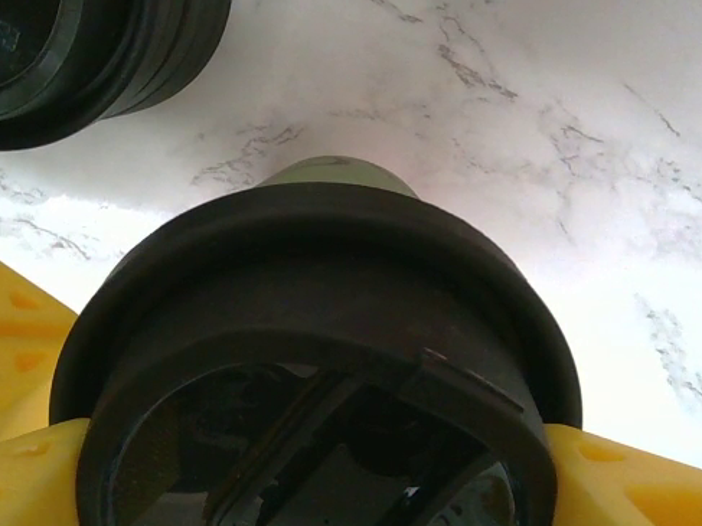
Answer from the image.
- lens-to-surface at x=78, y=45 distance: 10.7 cm
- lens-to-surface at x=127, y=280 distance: 8.0 cm
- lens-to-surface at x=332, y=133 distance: 19.1 cm
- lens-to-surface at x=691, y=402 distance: 22.4 cm
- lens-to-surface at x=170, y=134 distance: 19.2 cm
